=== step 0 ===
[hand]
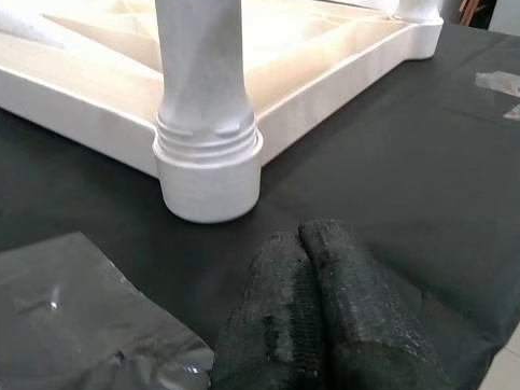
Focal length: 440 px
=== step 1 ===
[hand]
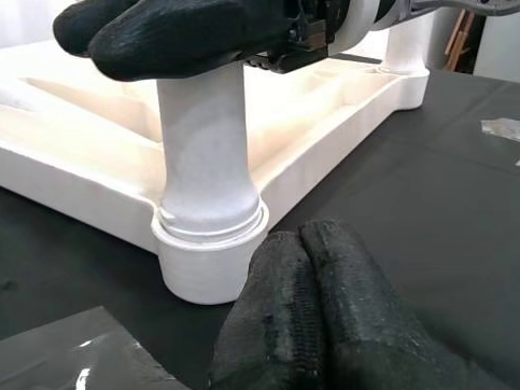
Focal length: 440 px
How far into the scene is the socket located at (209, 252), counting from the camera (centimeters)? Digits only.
20.6
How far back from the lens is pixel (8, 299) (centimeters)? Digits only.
22.2
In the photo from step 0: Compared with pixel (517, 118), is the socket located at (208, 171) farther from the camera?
No.
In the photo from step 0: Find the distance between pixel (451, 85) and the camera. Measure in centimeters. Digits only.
42.1
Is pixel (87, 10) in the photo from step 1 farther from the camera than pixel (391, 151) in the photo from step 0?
No.
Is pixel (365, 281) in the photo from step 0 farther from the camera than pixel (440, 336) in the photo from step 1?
No.
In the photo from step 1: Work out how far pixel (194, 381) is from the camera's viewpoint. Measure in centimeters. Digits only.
18.0
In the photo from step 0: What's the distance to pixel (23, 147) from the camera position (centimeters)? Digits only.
30.0
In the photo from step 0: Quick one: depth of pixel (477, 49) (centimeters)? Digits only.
51.7
